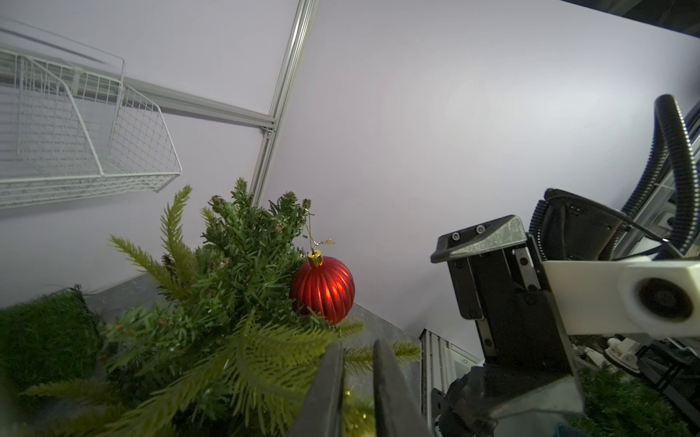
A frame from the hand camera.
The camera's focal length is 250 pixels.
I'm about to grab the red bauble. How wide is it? 5.3 centimetres
